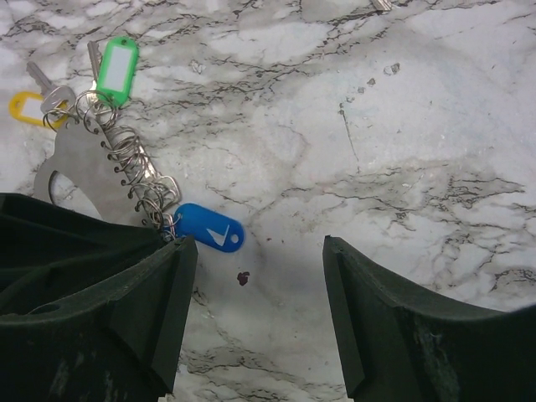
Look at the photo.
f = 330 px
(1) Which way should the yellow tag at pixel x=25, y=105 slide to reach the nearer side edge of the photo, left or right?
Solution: left
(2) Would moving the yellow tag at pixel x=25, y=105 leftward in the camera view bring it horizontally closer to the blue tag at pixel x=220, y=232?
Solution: no
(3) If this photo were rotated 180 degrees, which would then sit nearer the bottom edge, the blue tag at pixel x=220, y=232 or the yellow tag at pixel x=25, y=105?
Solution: the yellow tag
